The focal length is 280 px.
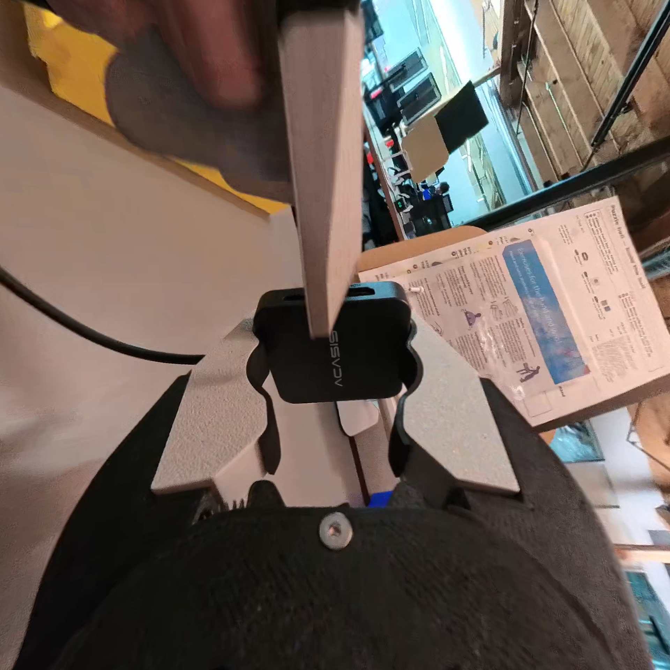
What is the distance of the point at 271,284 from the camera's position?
40.6 centimetres

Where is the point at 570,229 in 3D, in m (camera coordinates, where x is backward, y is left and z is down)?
(-0.433, -0.364, -0.162)

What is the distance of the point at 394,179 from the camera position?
2.044 m

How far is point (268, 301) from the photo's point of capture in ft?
0.354

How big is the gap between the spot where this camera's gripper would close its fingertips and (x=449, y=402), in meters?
0.086

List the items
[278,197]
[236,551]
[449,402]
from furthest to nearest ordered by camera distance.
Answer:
[278,197] → [449,402] → [236,551]

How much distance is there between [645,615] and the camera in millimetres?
4647

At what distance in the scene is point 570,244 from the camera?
0.430m

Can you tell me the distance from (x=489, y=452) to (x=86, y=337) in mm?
248

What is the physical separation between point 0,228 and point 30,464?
0.145 metres

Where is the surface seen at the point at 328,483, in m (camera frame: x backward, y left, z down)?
(-0.384, 0.009, 0.203)

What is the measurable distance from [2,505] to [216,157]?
0.685 ft

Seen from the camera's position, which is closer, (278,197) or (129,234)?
(278,197)

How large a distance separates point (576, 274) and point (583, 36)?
6478 mm

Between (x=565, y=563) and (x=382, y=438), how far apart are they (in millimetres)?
566

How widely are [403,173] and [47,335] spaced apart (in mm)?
2069

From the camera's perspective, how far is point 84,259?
8.24 inches

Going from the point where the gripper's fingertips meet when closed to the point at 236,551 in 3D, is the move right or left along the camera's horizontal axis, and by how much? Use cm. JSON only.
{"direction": "left", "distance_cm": 1.6}

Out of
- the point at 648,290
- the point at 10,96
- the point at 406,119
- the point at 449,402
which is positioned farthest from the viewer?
the point at 406,119

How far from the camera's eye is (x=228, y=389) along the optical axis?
0.084 metres

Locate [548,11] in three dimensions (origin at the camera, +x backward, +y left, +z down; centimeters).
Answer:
(-454.1, -344.2, -522.3)

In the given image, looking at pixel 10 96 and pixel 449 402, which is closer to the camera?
pixel 449 402

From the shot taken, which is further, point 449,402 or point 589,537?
point 449,402

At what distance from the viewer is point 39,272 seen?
7.26 inches

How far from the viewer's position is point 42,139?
0.209 metres

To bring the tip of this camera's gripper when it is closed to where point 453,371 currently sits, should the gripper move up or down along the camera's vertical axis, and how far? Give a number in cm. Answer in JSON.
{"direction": "down", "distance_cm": 2.6}

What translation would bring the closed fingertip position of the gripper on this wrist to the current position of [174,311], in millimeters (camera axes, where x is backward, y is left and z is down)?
(-107, 148, -7)
